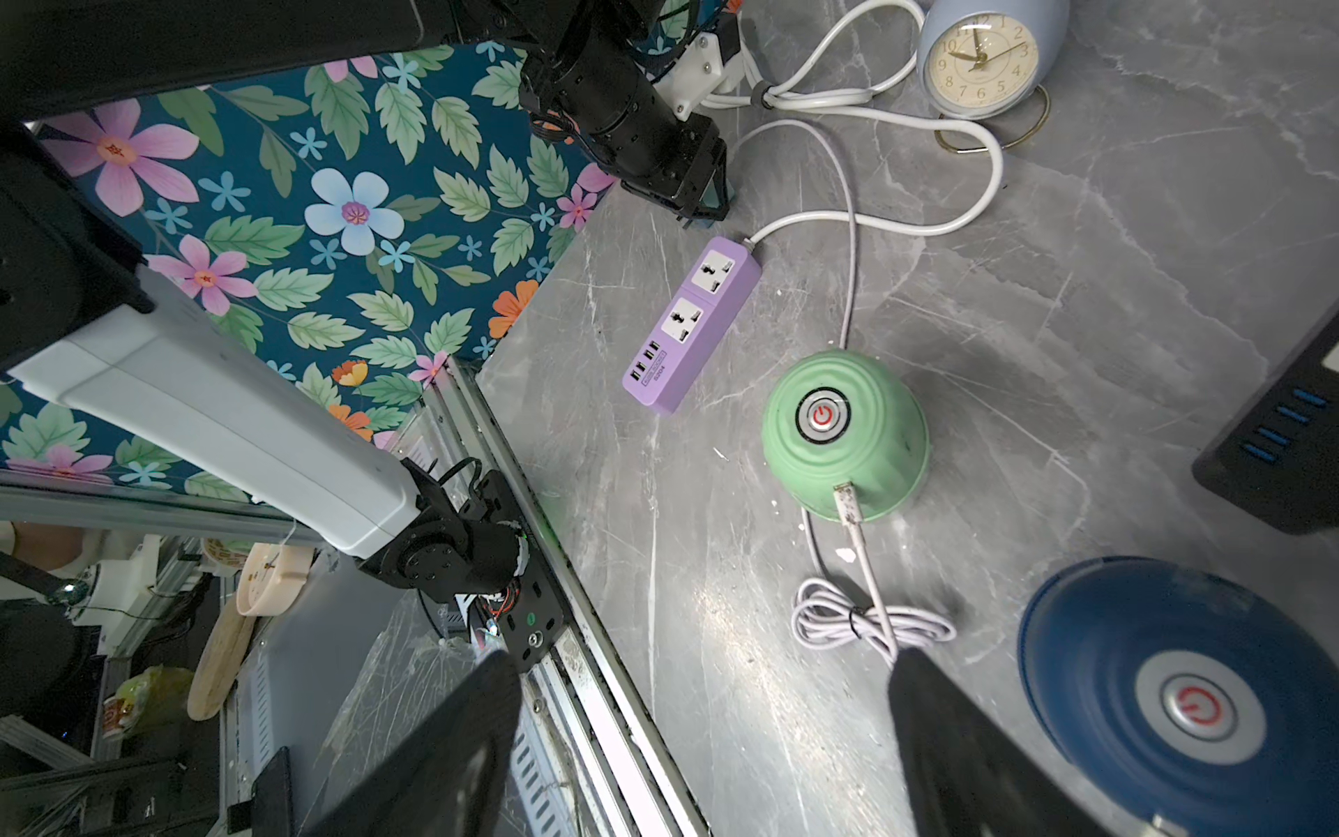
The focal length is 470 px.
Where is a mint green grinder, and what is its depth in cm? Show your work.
Pixel: (844, 420)
Edges: (784, 375), (906, 498)
Apparent span = sqrt((906 - 784)^2 + (498 - 375)^2) = 173 px
Physical span ≈ 8.9 cm
Depth = focal length * physical span / apparent span = 470 * 8.9 / 173 = 24.2 cm
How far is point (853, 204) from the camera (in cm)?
39.8
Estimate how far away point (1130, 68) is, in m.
0.325
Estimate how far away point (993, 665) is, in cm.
26.8
